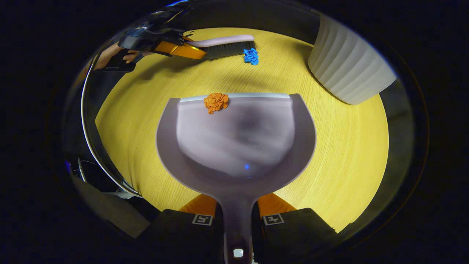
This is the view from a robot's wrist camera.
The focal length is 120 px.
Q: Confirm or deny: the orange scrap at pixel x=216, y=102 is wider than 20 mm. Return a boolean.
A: True
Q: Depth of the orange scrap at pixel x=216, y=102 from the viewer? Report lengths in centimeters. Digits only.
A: 17.6
